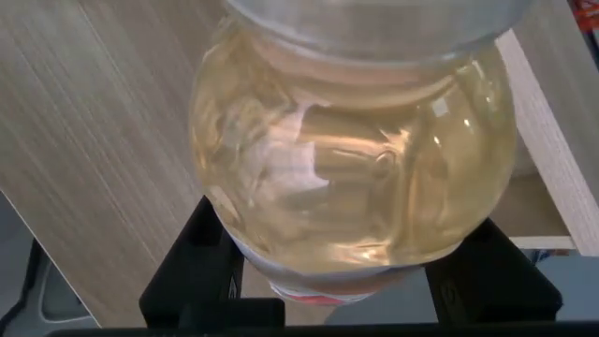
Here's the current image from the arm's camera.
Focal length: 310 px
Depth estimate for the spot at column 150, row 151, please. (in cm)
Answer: 33 cm
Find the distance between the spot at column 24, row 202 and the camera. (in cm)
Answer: 26 cm
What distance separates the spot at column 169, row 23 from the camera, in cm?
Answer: 37 cm
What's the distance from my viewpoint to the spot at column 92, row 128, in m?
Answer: 0.30 m
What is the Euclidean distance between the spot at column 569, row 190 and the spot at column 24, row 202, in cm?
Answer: 47 cm
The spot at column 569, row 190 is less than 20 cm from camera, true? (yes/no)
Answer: no
